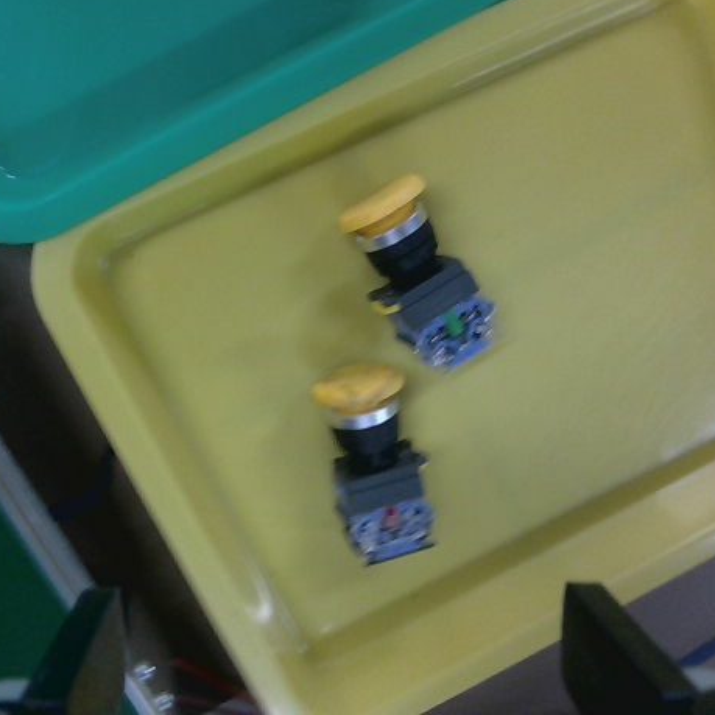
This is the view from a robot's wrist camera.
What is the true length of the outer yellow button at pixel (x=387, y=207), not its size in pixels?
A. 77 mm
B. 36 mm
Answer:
B. 36 mm
